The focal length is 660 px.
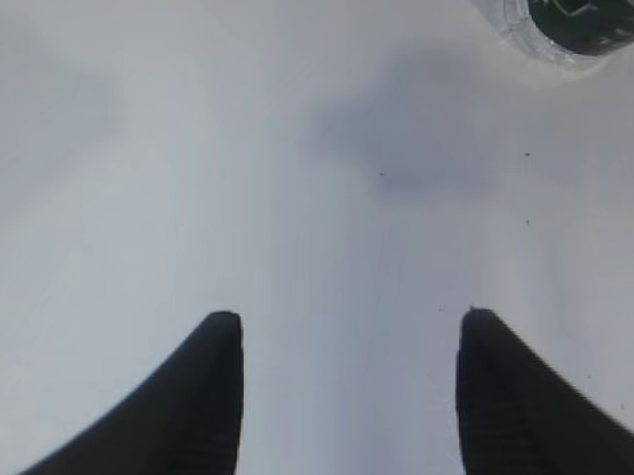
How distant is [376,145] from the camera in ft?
0.983

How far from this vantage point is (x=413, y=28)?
0.300m

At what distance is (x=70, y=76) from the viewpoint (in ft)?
0.918

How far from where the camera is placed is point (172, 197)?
0.944ft

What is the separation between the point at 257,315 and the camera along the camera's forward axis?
29.5 centimetres

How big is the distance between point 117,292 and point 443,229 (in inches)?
5.75

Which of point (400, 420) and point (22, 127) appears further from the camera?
point (400, 420)

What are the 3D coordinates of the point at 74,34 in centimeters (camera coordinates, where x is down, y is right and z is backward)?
(-8.6, -10.2, -27.9)

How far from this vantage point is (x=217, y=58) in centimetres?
28.8

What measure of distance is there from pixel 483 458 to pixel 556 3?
8.34 inches

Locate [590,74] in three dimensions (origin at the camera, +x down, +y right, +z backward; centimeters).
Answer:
(-7.9, 13.2, -31.3)

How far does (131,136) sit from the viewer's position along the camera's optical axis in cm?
28.4

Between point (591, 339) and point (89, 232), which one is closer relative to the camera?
point (89, 232)

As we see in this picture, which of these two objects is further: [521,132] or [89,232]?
[521,132]

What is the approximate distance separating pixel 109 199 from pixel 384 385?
0.477 feet

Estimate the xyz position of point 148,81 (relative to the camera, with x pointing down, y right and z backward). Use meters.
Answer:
(-0.067, -0.072, -0.284)

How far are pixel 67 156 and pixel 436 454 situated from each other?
0.208m

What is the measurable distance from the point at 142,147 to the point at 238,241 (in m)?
0.058

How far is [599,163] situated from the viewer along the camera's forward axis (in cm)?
31.5

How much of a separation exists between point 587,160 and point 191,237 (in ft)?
0.623

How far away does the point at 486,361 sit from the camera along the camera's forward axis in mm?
99
